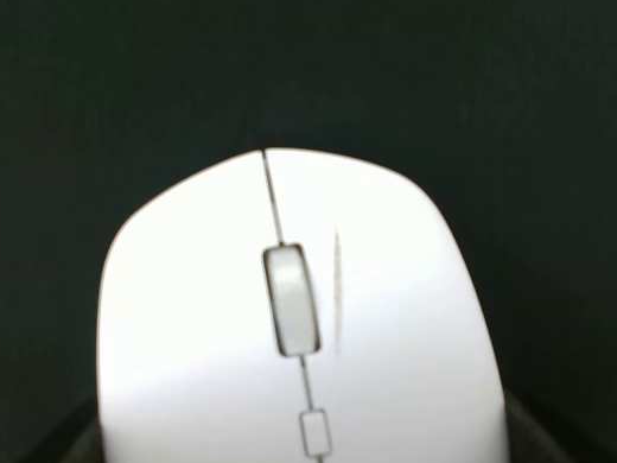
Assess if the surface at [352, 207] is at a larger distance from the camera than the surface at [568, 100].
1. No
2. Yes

1. No

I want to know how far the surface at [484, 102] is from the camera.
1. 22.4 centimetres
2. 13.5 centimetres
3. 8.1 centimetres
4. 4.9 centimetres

2. 13.5 centimetres

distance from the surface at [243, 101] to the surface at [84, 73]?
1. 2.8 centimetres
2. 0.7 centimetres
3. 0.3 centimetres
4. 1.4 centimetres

1. 2.8 centimetres

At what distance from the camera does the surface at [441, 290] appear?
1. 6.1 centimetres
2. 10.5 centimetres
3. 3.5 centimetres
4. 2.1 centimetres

2. 10.5 centimetres

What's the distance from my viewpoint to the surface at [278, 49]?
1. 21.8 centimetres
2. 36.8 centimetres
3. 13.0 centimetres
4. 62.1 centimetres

3. 13.0 centimetres

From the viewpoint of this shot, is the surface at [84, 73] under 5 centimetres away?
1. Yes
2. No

2. No

